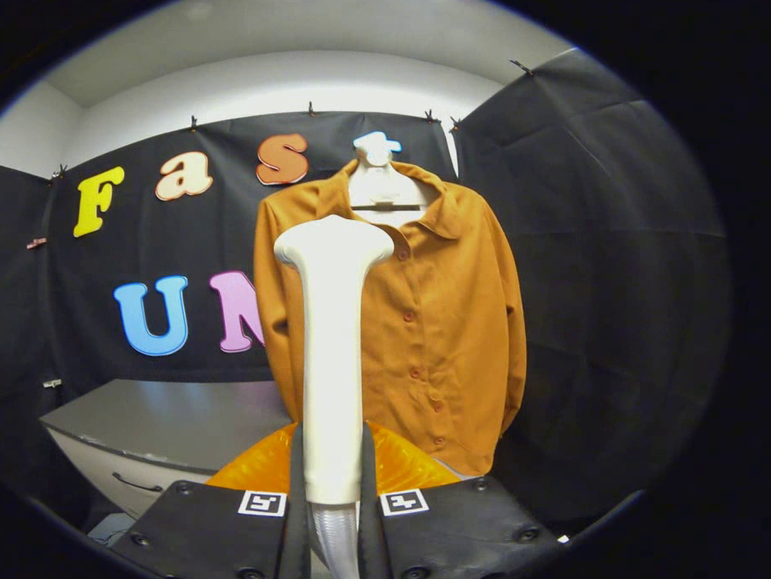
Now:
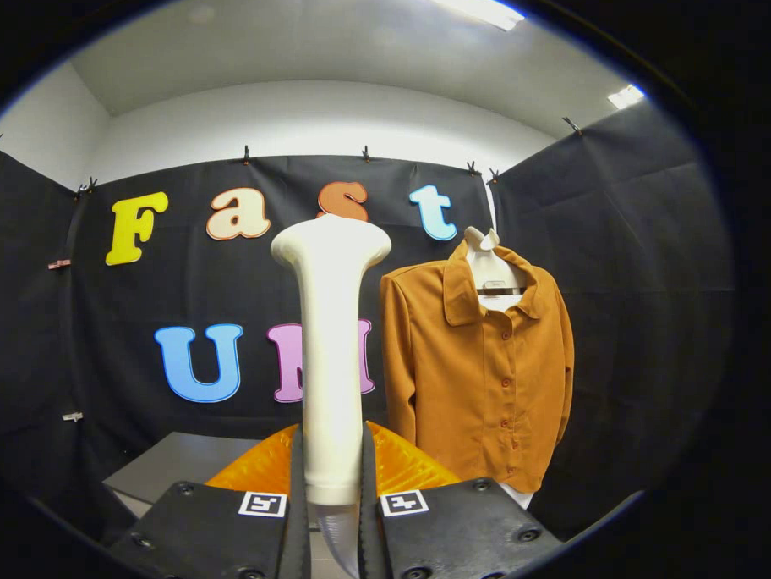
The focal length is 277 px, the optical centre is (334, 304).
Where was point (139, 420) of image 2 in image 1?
[104, 377]
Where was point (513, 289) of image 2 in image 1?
[420, 205]
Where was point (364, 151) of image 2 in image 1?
[309, 107]
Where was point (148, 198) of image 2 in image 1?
[107, 174]
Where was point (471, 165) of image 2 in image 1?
[428, 113]
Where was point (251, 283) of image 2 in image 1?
[194, 237]
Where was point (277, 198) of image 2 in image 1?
[220, 157]
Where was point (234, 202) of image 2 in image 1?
[180, 166]
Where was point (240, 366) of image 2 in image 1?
[187, 316]
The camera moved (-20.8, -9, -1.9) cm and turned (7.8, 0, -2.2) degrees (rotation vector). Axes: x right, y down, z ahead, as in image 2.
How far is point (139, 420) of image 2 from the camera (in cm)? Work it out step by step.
In image 1: (104, 377)
Lens distortion: too large to triangulate
Depth by eye ≈ 79.2 cm
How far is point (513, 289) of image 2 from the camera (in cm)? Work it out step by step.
In image 1: (420, 205)
Lens distortion: too large to triangulate
Depth by eye ≈ 47.3 cm
